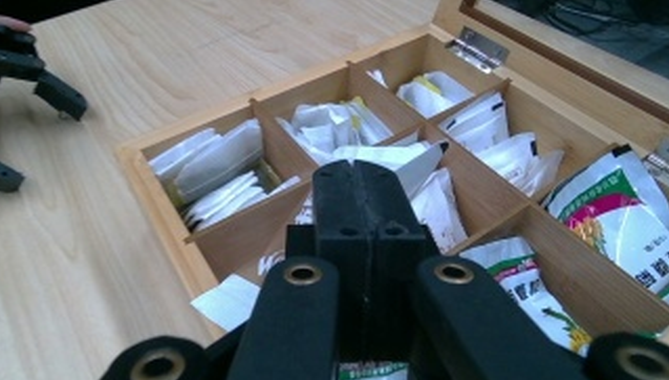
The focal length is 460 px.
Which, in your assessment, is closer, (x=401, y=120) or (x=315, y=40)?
(x=401, y=120)

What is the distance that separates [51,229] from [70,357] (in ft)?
0.304

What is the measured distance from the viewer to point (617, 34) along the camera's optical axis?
1.707 meters

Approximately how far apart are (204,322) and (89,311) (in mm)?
67

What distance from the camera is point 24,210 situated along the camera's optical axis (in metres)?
0.297

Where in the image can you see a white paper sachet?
(395, 162)

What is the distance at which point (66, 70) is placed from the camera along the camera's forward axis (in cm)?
40.1

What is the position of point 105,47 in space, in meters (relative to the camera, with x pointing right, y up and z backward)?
(-0.225, 0.140, -0.428)

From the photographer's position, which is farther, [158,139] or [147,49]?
[147,49]

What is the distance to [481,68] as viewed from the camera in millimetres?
291

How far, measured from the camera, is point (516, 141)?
0.920 feet

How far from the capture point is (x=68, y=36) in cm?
44.1

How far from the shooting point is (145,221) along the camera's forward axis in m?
0.295

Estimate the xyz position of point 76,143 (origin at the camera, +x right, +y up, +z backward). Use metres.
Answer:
(-0.200, 0.036, -0.340)

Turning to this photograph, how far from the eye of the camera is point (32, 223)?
291 millimetres

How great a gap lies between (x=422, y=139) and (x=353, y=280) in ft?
0.601

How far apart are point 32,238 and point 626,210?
1.124 feet

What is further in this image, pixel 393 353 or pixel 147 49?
pixel 147 49
